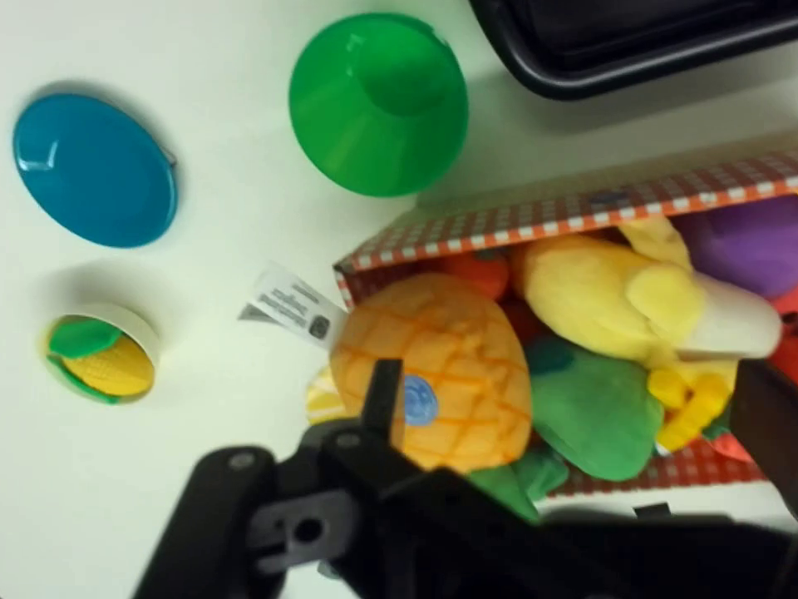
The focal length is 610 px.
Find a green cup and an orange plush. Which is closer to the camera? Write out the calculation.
Green cup: pixel (376, 84), depth ≈ 32.0 cm
Orange plush: pixel (428, 323), depth ≈ 25.3 cm
Compare the depths: 25.3 < 32.0
Closer to the camera: orange plush
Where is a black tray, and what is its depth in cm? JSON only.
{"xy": [568, 67], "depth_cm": 29.7}
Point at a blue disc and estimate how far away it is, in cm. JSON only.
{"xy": [91, 160], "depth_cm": 36.7}
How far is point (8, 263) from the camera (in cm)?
42.3
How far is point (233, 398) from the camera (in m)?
0.48
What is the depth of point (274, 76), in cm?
33.4
